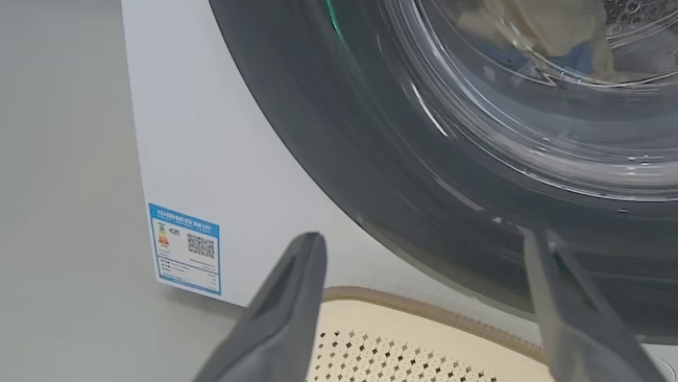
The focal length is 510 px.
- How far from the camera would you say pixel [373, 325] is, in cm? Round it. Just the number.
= 42
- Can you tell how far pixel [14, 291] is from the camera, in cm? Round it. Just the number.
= 51
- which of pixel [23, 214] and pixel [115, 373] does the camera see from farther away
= pixel [23, 214]
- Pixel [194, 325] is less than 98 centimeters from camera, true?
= Yes
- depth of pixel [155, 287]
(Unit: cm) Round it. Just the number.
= 53
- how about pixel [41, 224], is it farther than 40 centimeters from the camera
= Yes
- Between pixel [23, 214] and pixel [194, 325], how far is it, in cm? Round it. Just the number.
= 23
